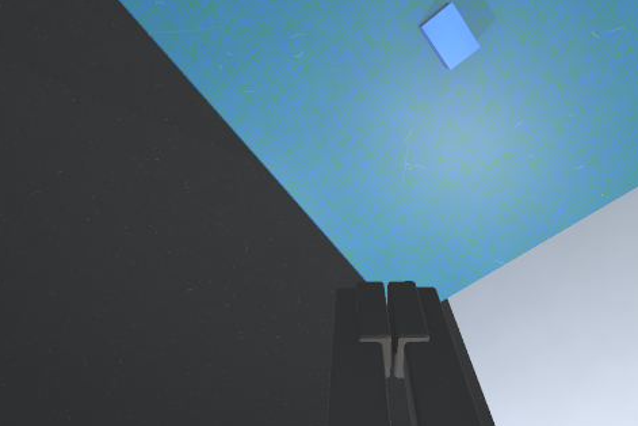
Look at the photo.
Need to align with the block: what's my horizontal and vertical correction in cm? right: 7.1; up: 6.7
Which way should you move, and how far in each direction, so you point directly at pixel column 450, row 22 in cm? right: 7.1; up: 7.8
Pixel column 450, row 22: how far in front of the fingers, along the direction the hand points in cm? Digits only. 26.5
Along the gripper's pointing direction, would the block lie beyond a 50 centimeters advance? nope
